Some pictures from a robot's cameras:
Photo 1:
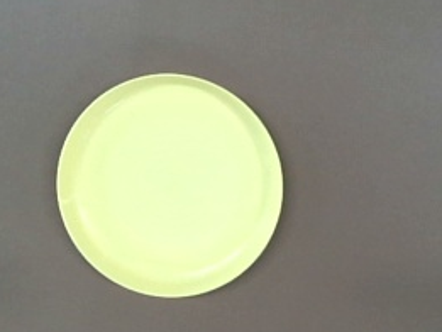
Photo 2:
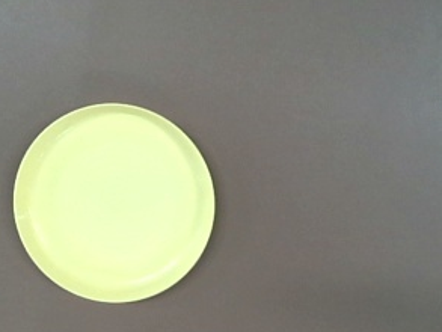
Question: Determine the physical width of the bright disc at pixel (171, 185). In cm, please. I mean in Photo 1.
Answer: 19

